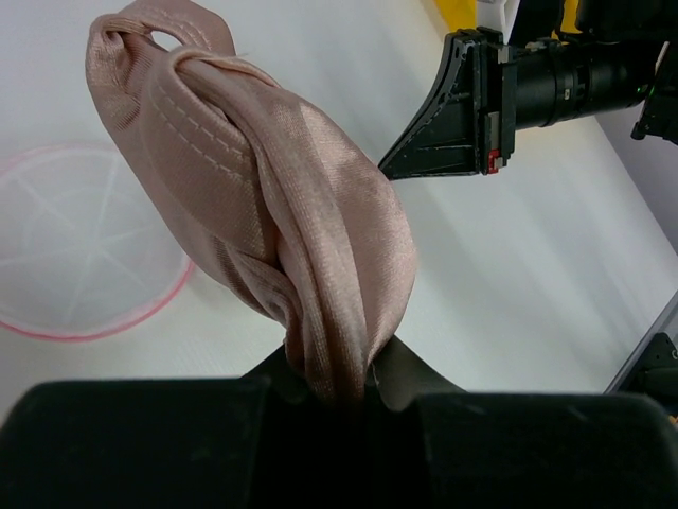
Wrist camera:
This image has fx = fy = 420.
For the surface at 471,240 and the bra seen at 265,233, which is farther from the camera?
The surface at 471,240 is more distant.
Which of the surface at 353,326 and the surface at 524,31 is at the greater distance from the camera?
Farther: the surface at 524,31
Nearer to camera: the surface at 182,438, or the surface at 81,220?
The surface at 182,438, by the look of it.
